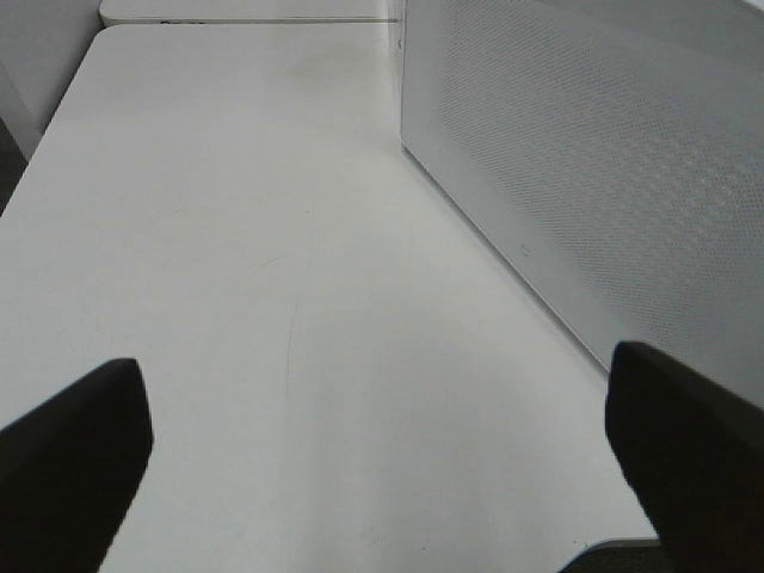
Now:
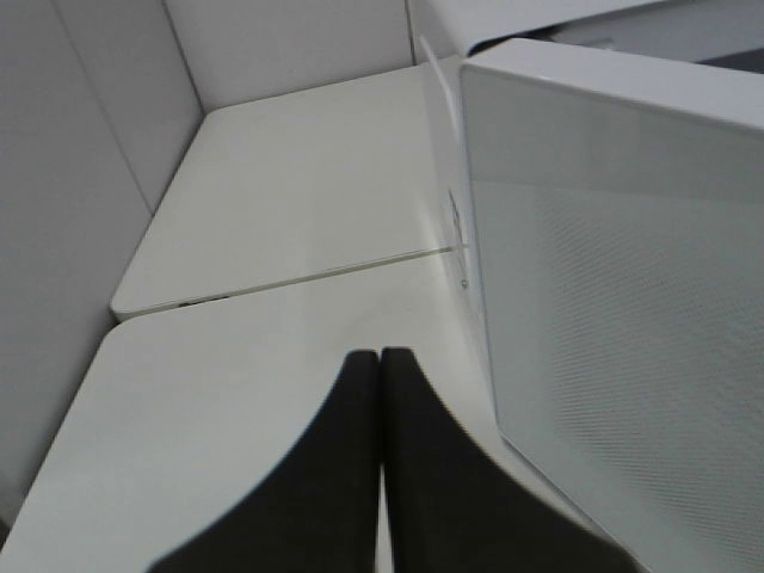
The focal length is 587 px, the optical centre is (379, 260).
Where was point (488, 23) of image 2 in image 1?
out of view
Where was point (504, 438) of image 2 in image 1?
[404, 146]
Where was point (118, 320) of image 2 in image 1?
[105, 24]
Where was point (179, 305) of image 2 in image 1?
[160, 21]
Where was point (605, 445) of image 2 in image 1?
[460, 134]
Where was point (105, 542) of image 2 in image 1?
[111, 168]
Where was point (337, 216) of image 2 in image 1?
out of view
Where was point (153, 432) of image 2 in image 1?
[143, 109]
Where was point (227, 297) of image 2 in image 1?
[203, 23]
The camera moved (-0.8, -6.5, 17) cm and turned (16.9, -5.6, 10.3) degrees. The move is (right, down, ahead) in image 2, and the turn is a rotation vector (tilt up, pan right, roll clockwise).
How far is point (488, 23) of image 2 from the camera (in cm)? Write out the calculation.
Same point in image 1: out of view, so can't triangulate
Depth: about 25.4 cm
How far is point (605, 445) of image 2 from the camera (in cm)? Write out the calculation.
Same point in image 1: (460, 134)
Lens distortion: small
Corrected for the turn = (460, 134) rotated by (-16.9, 5.6, -10.3) degrees = (509, 290)
Parallax in y = 290 - 445 = -155 px
Pixels from centre = 290 - 260 = 30 px
Depth = (focal length * move down - pixels from centre * move ahead) / parallax = (587 * (-6.5) - 30 * 17) / (-155) = (-3815.5 - 510) / (-155) = -4325.5 / (-155) = 27.9 cm
